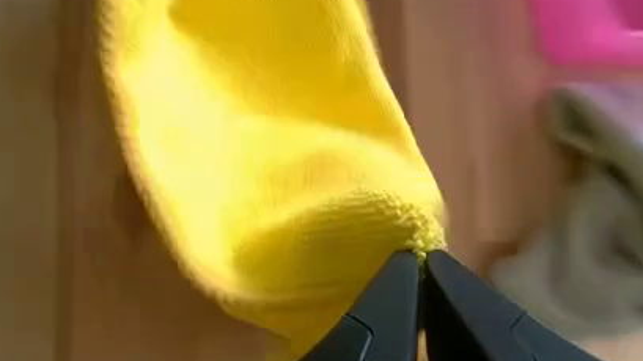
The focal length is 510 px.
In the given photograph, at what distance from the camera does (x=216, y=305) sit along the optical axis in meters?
0.251

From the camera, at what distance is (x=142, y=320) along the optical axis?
239 mm

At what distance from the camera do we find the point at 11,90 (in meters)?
0.238

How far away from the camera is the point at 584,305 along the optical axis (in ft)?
0.998

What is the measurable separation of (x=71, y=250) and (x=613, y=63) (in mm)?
378

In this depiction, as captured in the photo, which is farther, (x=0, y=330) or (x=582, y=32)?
(x=582, y=32)

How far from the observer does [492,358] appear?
6.1 centimetres

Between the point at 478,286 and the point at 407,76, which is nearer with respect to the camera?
the point at 478,286

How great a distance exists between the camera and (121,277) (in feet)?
0.785

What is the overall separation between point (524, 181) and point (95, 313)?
0.259m

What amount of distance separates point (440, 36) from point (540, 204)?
130 millimetres

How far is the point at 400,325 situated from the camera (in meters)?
0.070

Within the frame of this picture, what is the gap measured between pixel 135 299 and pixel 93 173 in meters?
0.060

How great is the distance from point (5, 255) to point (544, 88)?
330 mm

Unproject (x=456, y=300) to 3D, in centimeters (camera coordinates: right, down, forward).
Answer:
(2.1, 1.9, 7.8)

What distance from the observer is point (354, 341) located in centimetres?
6.6

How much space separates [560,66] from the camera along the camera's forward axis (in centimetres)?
35.9

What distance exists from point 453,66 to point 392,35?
4.6cm

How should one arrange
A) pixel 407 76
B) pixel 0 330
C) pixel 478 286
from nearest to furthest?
pixel 478 286
pixel 0 330
pixel 407 76

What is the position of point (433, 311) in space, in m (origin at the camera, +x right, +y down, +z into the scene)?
(0.020, 0.023, 0.087)

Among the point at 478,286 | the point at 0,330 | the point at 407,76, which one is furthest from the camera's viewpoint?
the point at 407,76

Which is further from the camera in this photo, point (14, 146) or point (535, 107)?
point (535, 107)

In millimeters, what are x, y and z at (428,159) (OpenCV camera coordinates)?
(66, -13, 306)
